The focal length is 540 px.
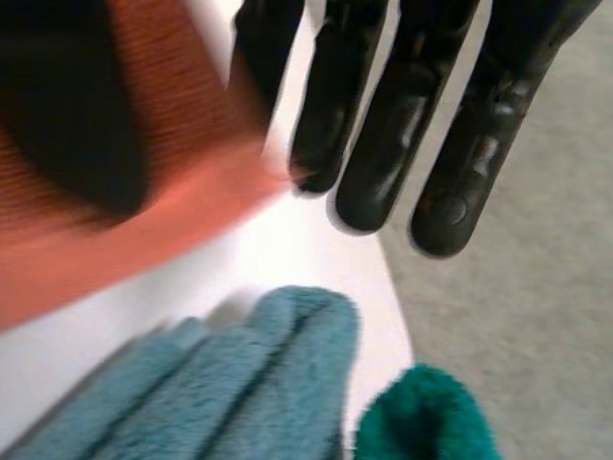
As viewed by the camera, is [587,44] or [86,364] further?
[587,44]

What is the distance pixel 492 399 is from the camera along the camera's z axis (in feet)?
1.858

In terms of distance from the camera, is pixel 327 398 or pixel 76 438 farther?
pixel 327 398

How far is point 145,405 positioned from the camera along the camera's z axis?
0.146 metres

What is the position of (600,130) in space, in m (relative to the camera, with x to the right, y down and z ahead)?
(0.242, -0.082, 0.458)

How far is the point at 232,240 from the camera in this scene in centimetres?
27.7

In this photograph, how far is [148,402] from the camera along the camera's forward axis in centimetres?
14.8

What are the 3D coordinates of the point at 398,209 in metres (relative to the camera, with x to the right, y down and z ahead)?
(0.090, -0.020, 0.536)

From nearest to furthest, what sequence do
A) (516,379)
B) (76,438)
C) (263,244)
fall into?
(76,438) → (263,244) → (516,379)

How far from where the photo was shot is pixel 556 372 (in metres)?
0.534

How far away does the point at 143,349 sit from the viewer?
0.169m

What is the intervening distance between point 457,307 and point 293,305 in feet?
1.216

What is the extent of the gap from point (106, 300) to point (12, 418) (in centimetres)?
5.2

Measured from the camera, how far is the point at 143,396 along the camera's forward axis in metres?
0.154

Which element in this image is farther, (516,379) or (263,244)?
(516,379)

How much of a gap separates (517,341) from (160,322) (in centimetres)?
42.7

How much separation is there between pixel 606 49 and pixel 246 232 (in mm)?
340

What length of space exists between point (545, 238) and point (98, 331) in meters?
0.430

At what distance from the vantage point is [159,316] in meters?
0.213

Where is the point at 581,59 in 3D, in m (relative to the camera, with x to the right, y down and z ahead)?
(0.221, -0.138, 0.447)

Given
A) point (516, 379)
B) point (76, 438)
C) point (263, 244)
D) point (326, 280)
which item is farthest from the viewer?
point (516, 379)

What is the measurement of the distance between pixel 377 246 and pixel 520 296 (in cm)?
14.3

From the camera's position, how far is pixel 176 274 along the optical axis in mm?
228
